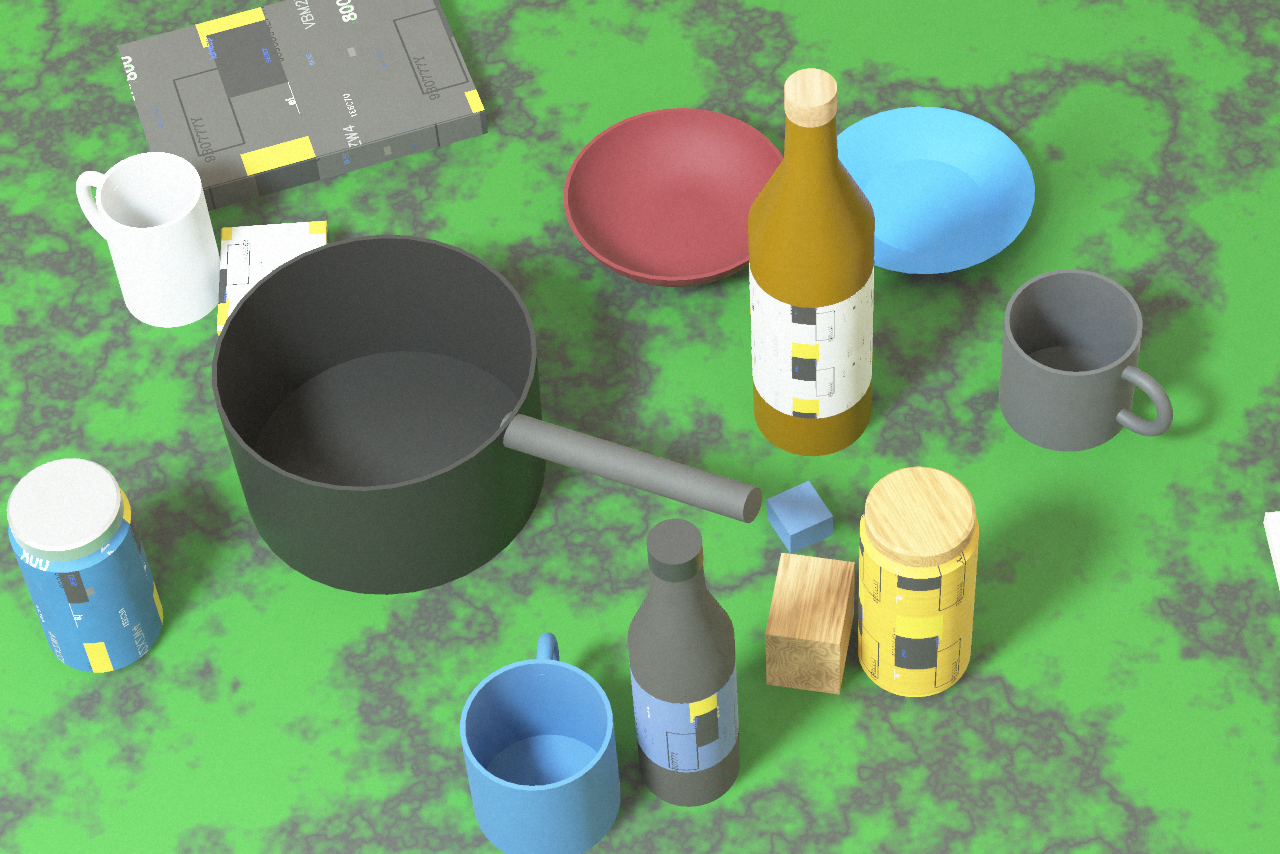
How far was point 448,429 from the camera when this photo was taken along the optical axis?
76.83 inches

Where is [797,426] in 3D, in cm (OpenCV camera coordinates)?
(10.0, 0.0, 190.7)

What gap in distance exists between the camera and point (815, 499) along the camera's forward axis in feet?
6.181

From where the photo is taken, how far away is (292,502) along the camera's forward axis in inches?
71.64

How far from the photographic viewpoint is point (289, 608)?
187.8cm

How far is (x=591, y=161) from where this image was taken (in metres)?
2.052

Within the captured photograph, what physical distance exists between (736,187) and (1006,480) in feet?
0.978

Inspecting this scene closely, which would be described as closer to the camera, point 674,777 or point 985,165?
point 674,777

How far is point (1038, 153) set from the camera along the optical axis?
6.810 ft

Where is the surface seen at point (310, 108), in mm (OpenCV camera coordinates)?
(-230, -222, 2104)

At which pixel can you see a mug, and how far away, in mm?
[1075,341], 1962 mm

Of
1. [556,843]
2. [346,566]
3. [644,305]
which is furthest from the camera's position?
[644,305]

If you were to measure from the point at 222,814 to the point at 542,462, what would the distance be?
0.305m

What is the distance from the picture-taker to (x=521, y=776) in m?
1.793

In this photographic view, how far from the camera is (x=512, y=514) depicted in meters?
1.881

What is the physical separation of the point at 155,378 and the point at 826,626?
0.502 meters

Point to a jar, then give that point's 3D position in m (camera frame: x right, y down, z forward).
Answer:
[84,565], at (-0.325, 0.081, 1.763)

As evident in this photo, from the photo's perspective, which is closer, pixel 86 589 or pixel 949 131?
pixel 86 589

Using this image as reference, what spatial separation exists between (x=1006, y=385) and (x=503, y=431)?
332 millimetres
